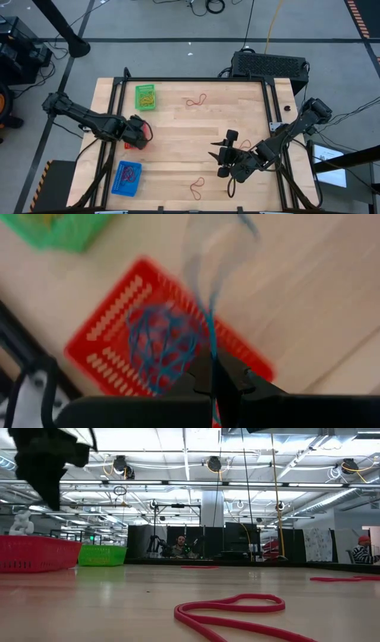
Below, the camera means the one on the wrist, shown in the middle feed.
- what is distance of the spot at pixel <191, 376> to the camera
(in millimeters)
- It's about 68 mm away.
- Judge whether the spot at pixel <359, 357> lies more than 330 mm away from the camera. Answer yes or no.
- no
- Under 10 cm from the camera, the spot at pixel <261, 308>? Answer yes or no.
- no
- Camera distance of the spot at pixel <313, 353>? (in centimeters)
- Around 21.4 cm.
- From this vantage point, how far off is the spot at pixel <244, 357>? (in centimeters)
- The camera is 16.7 cm from the spot at pixel <244, 357>.
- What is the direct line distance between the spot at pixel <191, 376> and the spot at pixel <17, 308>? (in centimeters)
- ~25.2 cm
